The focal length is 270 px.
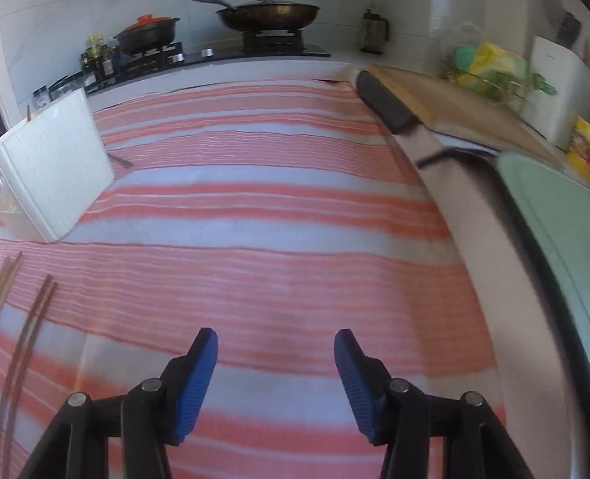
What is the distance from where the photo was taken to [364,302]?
0.517 feet

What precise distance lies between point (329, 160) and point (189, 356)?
0.24m

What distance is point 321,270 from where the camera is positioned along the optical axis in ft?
0.57

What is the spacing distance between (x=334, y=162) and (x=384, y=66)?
0.31 meters

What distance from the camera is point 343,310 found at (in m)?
0.15

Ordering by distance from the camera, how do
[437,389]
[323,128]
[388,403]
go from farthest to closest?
1. [323,128]
2. [437,389]
3. [388,403]

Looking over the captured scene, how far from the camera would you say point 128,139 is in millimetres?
343

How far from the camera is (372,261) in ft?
0.59

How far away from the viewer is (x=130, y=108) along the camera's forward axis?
0.48 m

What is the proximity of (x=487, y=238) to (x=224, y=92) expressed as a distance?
53.7 cm

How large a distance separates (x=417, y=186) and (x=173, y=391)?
0.27 m

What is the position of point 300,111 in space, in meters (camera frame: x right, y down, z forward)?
(0.011, -0.197, 0.377)

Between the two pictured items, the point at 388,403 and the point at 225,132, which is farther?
the point at 225,132

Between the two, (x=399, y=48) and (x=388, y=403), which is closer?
(x=388, y=403)

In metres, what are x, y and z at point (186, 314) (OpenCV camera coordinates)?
(-0.066, 0.045, 0.148)

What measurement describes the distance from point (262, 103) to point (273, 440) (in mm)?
451

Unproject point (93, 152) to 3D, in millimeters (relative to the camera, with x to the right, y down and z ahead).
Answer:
(-215, -101, 218)

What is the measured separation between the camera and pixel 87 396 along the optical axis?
2.05 inches

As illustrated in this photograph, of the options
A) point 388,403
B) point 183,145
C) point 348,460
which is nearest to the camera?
point 388,403

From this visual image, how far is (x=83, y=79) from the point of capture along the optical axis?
648 mm

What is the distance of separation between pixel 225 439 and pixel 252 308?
78 mm

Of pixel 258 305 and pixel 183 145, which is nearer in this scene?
pixel 258 305

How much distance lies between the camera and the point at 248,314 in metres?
0.15
